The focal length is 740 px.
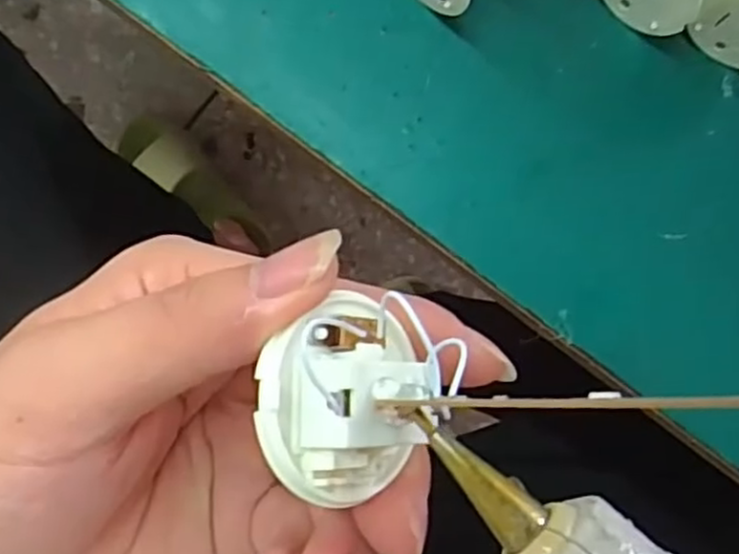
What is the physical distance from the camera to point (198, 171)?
973 millimetres

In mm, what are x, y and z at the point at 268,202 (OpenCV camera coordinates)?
(-135, -100, 995)

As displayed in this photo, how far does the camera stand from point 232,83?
10.04 inches

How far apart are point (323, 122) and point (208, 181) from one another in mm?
760

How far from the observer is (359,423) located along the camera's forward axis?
123 mm

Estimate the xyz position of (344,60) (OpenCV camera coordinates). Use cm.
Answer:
(-0.9, -7.7, 26.0)

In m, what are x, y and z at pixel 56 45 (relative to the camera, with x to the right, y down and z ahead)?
(-0.418, -0.311, 1.004)

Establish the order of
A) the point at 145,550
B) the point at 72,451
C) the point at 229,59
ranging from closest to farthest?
the point at 72,451
the point at 145,550
the point at 229,59

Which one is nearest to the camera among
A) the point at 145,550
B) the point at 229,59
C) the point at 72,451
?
the point at 72,451

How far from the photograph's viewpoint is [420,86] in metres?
0.261

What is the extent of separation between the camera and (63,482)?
13.5 centimetres

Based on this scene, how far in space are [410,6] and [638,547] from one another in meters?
0.204

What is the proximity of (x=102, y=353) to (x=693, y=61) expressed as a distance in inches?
9.40

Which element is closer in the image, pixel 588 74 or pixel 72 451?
pixel 72 451

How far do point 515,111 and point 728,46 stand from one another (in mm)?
80

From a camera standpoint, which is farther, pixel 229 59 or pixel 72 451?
pixel 229 59

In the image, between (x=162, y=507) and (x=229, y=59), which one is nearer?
(x=162, y=507)

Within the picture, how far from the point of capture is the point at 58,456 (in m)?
0.132

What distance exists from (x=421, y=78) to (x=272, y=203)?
74.9 centimetres

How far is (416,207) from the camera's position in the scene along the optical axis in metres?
0.258

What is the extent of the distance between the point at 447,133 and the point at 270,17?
7.4 centimetres

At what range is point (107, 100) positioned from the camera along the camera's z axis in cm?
99.9

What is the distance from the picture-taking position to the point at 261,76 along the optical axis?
0.256 meters
